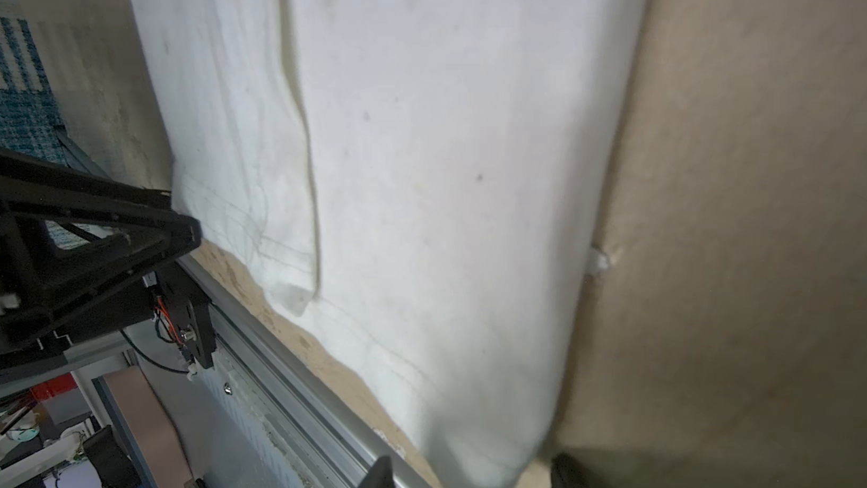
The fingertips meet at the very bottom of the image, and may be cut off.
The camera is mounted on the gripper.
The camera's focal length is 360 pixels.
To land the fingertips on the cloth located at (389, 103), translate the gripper 18 mm to the left, 83 mm up and 28 mm forward.
